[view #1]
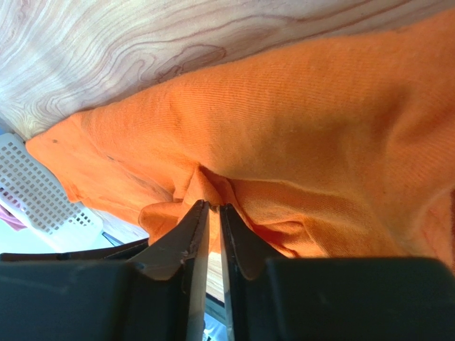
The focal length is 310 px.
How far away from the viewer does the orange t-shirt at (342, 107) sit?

Approx. 6.8 cm.

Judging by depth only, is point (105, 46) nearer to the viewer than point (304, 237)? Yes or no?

No.

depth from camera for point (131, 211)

Approx. 38.7 cm.

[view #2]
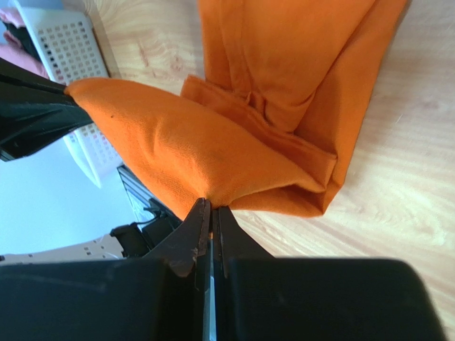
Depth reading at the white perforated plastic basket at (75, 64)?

Approx. 50.7 cm.

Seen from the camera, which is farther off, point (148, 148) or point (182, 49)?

Point (182, 49).

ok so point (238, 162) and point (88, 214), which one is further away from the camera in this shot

Point (88, 214).

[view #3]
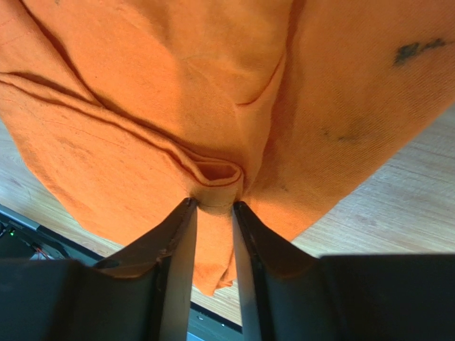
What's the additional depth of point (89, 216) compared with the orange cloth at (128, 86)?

Approx. 10.0 cm.

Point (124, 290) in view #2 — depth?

Approx. 3.1 cm.

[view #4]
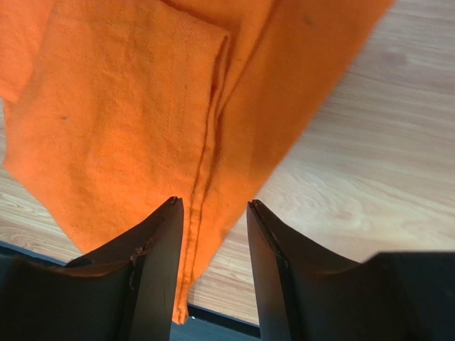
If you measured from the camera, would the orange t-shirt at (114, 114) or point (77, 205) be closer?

The orange t-shirt at (114, 114).

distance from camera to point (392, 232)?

Approx. 17.7 cm.

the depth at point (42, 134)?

Approx. 16.2 cm.

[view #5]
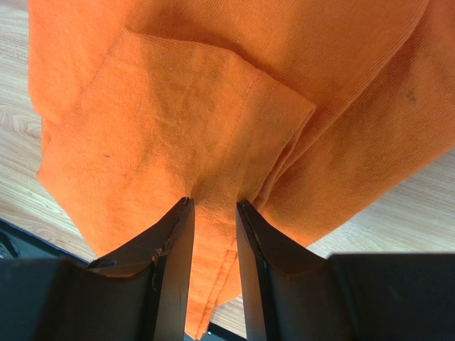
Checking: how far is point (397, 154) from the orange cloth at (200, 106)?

Approx. 7.3 cm.

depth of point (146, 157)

Approx. 13.8 cm.

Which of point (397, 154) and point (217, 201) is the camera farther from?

Point (217, 201).

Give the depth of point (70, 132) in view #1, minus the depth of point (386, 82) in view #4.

16.1 cm.

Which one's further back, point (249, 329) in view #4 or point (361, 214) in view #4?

Point (249, 329) in view #4.

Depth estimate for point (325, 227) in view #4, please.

Approx. 18.8 cm.

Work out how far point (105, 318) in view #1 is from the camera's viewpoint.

Approx. 3.0 cm.

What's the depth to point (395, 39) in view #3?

Approx. 8.4 cm.

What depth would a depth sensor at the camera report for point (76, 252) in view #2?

Approx. 49.2 cm.

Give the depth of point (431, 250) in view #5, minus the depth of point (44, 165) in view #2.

-59.8 cm.

